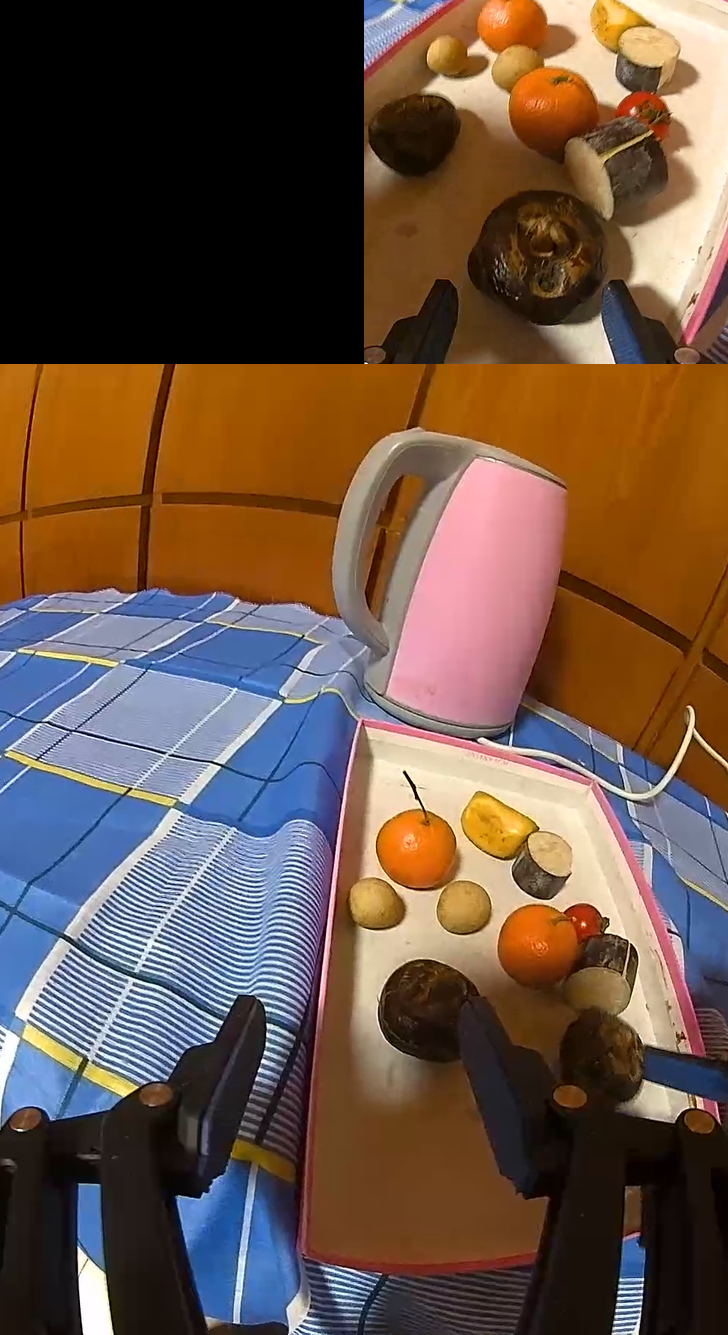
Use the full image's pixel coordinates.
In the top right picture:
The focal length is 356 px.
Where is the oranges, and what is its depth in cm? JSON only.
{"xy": [551, 109], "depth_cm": 13.9}
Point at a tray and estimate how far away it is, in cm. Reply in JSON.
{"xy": [722, 249], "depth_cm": 11.1}
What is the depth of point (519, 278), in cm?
10.9
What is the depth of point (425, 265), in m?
0.142
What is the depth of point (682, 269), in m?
0.132
